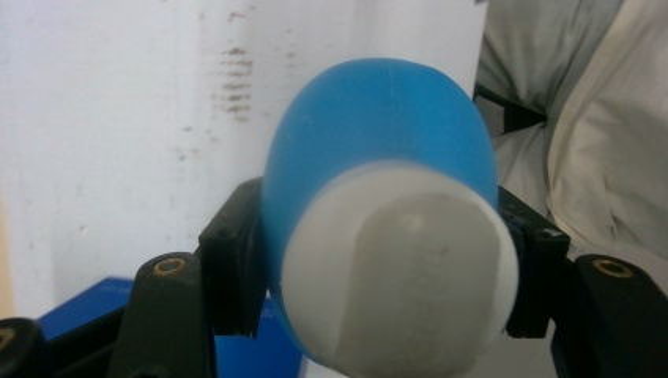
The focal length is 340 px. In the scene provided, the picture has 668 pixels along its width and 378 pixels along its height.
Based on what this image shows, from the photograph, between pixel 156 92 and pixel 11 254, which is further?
pixel 11 254

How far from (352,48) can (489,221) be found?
0.310 m

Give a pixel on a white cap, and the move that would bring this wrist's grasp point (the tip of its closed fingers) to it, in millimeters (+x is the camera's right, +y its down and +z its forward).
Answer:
(394,266), offset (1, 7, -51)

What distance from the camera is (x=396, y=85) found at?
0.277ft

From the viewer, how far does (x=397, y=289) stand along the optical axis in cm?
6.3

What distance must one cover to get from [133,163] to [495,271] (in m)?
0.394

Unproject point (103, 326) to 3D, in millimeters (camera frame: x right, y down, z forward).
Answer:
(-46, 27, 68)

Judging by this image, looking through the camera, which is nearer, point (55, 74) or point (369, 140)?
point (369, 140)

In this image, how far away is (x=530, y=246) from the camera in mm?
76

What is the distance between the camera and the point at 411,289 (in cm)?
6.3

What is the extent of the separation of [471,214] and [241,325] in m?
0.056

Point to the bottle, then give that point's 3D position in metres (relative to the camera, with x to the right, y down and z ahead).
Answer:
(377, 158), at (0.009, -0.006, 0.071)

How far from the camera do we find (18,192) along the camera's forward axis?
380 millimetres

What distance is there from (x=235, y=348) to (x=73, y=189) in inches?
10.07

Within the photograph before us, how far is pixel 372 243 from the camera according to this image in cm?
6.2

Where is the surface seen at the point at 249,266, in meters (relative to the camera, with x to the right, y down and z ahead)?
(-0.020, 0.018, 0.079)

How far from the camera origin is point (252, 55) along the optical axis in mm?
341

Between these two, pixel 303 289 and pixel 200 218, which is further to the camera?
pixel 200 218

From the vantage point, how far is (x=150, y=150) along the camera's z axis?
36.4 cm
